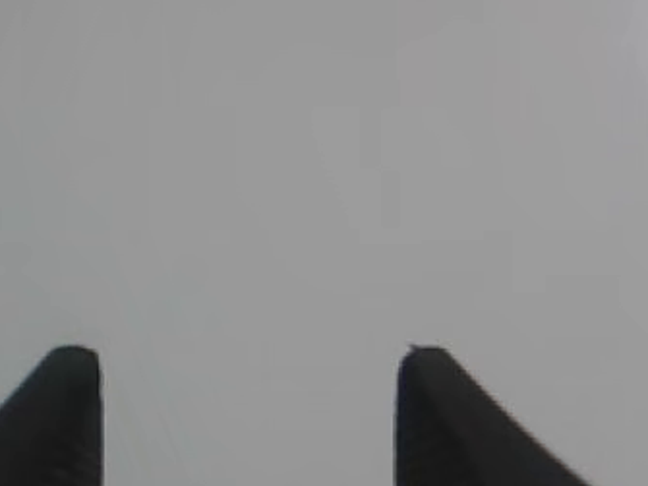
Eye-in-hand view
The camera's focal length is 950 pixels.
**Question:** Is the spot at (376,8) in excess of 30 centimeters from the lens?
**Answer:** Yes.

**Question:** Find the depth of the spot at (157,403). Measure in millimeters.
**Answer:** 398 millimeters.

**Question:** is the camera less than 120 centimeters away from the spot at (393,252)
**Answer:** Yes.

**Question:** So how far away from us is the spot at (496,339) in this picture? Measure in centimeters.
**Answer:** 60.1 centimeters.

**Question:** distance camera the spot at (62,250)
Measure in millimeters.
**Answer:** 373 millimeters.

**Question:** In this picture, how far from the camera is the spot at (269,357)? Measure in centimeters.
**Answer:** 44.8 centimeters.

